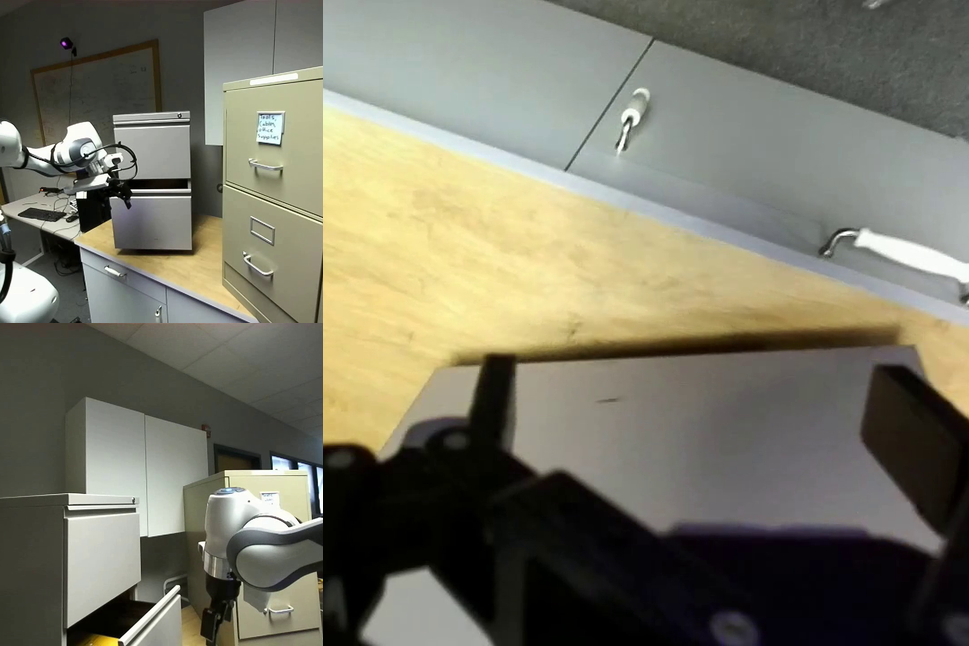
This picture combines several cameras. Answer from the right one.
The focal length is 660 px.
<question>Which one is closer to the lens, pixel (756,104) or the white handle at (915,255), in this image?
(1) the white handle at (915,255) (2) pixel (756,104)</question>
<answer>1</answer>
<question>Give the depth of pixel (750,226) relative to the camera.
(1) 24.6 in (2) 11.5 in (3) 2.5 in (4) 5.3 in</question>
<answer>1</answer>
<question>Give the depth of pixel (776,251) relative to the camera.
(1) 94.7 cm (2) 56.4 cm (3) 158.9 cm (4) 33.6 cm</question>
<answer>2</answer>
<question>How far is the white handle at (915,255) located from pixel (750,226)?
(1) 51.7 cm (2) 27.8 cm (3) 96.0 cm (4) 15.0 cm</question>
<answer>4</answer>
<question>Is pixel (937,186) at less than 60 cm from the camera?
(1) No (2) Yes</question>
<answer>1</answer>
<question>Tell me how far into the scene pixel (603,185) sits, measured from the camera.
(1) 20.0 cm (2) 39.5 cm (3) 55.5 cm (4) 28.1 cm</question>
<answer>3</answer>
